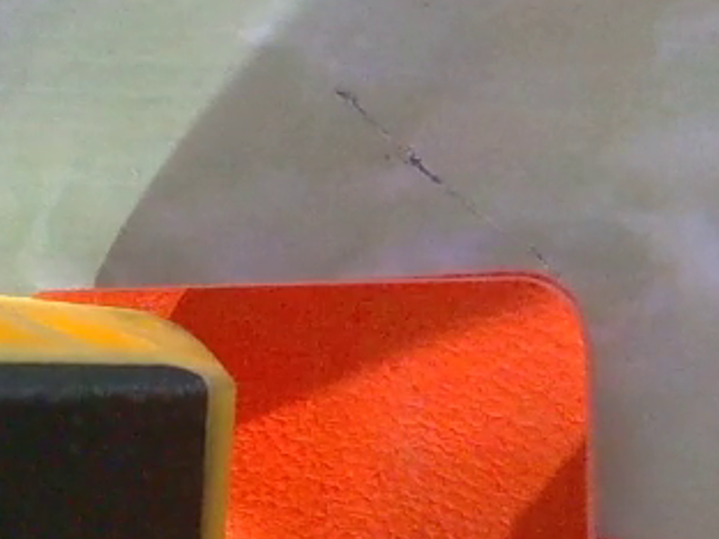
Operator: Can you tell how much farther the camera is from the card holder at (399,454) than from pixel (107,399) in mm?
Robot: 41 mm
Operator: So how far is the card holder at (399,454) from pixel (176,452) in mm?
Robot: 38 mm
Operator: Which would the camera see as farther away: pixel (109,348) or pixel (462,471)?
Robot: pixel (462,471)
Operator: Determine the distance from pixel (176,157) to pixel (109,348). (in mm)
Robot: 54 mm
Operator: Depth-wise, pixel (706,328) or pixel (176,452): which comes first?
Robot: pixel (176,452)
Operator: the depth at pixel (176,157) in mm?
Robot: 122 mm
Operator: What's the z-distance of pixel (224,26) from the camera in mm?
Robot: 121 mm
Operator: Give an estimate of the distance between pixel (107,399) and pixel (224,26). (in mm)
Robot: 72 mm
